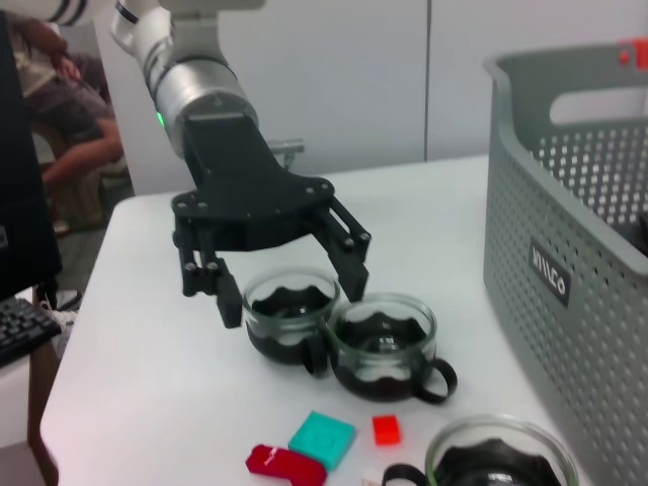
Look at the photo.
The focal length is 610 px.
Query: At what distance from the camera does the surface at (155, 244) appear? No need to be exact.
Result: Close to 64 cm.
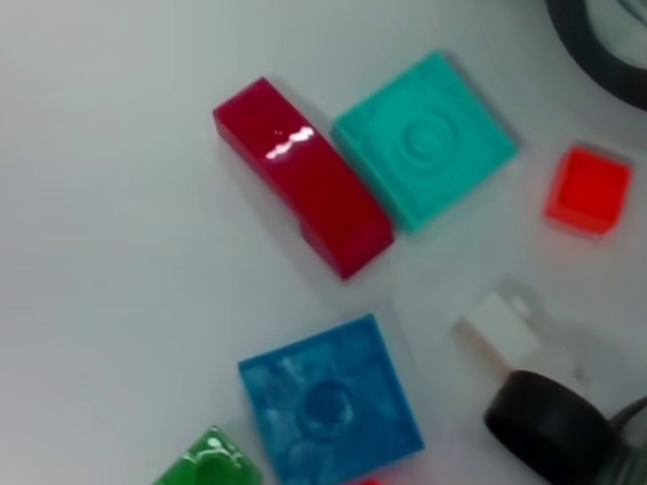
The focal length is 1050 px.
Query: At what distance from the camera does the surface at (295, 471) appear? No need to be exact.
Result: Close to 23 cm.
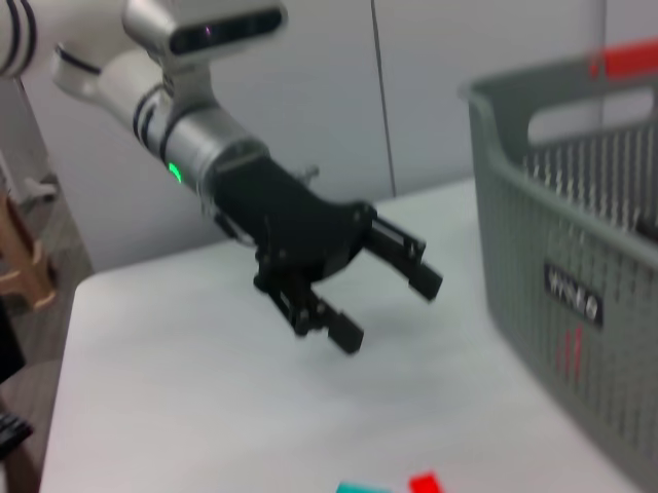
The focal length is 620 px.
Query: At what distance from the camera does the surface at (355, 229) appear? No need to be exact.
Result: Close to 39 cm.
